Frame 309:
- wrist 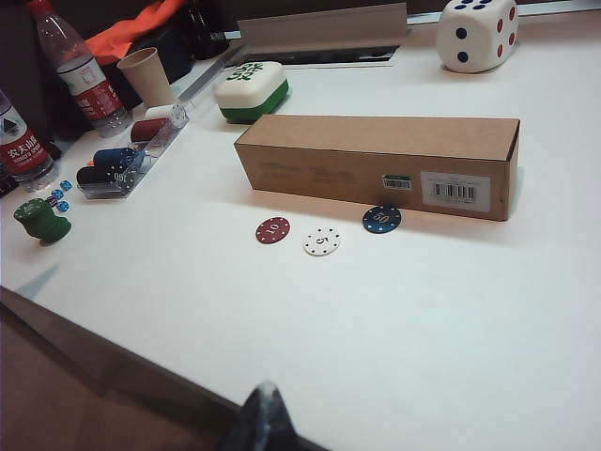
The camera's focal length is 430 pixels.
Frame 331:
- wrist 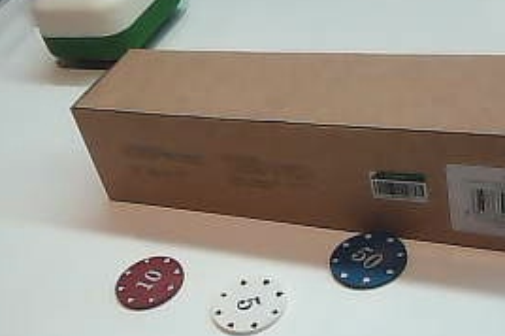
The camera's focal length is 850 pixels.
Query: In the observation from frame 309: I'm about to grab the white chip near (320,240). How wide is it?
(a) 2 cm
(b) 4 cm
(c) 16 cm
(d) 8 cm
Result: b
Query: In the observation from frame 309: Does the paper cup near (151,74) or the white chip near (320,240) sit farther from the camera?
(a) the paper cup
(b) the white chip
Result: a
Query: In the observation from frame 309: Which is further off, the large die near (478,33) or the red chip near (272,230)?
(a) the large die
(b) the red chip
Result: a
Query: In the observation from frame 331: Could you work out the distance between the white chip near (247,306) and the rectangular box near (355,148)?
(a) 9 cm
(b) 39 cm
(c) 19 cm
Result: a
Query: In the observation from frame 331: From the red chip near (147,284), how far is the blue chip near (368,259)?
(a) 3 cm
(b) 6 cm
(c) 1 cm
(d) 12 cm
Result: d
